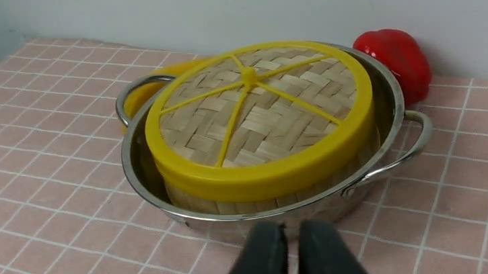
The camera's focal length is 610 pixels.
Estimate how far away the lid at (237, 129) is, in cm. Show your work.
True size: about 20.8 cm
Opposite edges: (152, 154), (371, 90)
Size in the image = sqrt((371 - 152)^2 + (154 - 90)^2) = 228 px
Distance from the camera = focal length * true size / size in the image = 610 * 20.8 / 228 = 55.6 cm
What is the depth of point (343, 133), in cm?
51.8
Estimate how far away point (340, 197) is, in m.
0.508
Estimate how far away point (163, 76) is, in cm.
74.3
